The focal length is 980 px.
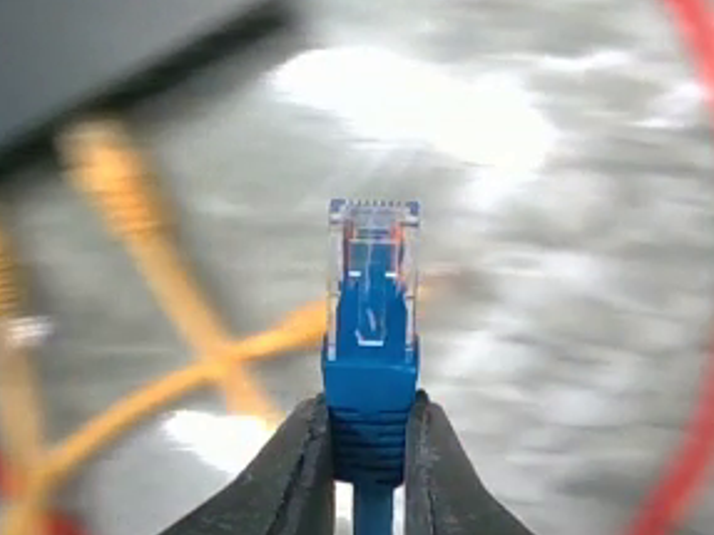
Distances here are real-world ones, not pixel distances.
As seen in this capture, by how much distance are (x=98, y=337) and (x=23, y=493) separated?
0.147ft

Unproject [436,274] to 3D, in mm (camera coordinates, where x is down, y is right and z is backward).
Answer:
(2, 20, -246)

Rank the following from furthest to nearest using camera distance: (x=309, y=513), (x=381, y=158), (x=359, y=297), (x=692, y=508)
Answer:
1. (x=381, y=158)
2. (x=692, y=508)
3. (x=359, y=297)
4. (x=309, y=513)

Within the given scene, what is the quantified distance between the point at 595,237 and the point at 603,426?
46 millimetres

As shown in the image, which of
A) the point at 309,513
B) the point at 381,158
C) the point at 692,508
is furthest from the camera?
the point at 381,158

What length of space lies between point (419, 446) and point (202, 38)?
0.147m

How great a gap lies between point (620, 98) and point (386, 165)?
0.197ft

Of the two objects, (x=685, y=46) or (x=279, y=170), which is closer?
(x=685, y=46)

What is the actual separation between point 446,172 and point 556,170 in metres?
0.027

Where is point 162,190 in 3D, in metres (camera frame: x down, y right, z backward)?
(-0.020, -0.051, -0.264)

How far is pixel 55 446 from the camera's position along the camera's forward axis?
269 mm

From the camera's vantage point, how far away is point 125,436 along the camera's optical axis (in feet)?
0.868

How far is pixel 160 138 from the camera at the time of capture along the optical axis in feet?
0.869

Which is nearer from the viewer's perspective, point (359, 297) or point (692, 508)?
point (359, 297)

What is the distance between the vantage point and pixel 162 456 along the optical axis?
0.860 feet

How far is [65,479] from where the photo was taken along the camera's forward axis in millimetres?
268

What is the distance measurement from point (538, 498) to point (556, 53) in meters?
0.110

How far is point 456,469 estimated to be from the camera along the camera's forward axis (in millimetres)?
112

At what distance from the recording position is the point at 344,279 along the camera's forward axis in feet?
0.428

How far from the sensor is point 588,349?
0.237 meters

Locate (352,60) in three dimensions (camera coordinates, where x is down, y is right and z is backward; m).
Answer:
(-0.053, -0.001, -0.253)

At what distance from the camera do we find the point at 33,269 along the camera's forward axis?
0.272 m

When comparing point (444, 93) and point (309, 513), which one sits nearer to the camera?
point (309, 513)
